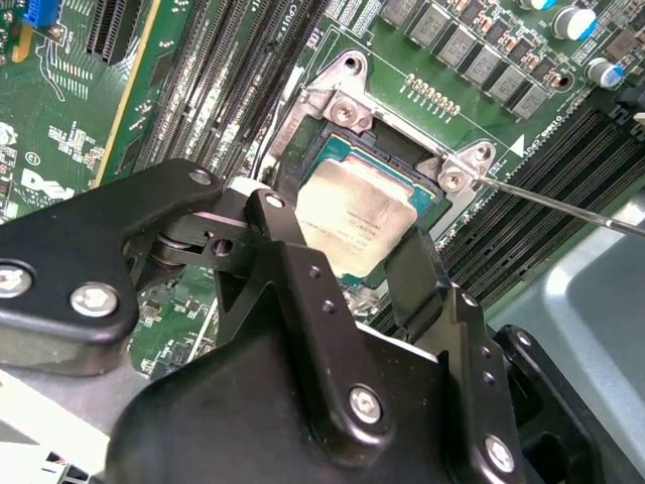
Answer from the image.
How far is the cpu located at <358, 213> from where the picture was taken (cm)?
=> 14.8 cm.
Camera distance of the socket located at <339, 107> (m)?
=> 0.128 m.
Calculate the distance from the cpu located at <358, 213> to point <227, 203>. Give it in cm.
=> 5.5 cm.
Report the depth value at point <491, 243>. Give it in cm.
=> 16.2 cm.
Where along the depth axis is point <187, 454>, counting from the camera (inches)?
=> 2.0 in.
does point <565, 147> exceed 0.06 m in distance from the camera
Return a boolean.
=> True
